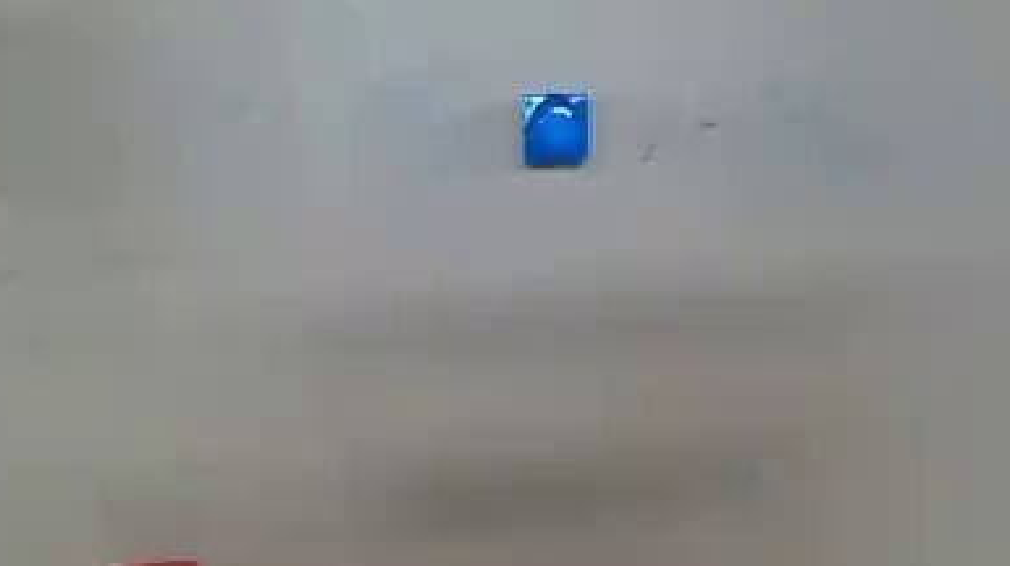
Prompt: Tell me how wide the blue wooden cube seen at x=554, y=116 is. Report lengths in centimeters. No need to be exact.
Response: 3 cm

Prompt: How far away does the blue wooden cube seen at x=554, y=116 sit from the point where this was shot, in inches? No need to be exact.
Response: 19 in

